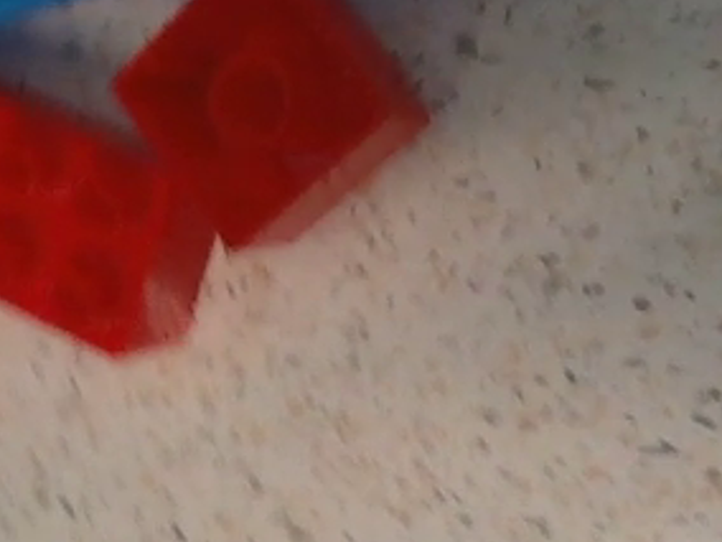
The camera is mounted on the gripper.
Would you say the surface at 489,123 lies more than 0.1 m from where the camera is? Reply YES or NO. YES
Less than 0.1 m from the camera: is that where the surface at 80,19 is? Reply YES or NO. NO
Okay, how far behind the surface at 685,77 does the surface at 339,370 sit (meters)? roughly 0.026 m
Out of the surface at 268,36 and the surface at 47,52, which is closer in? the surface at 268,36
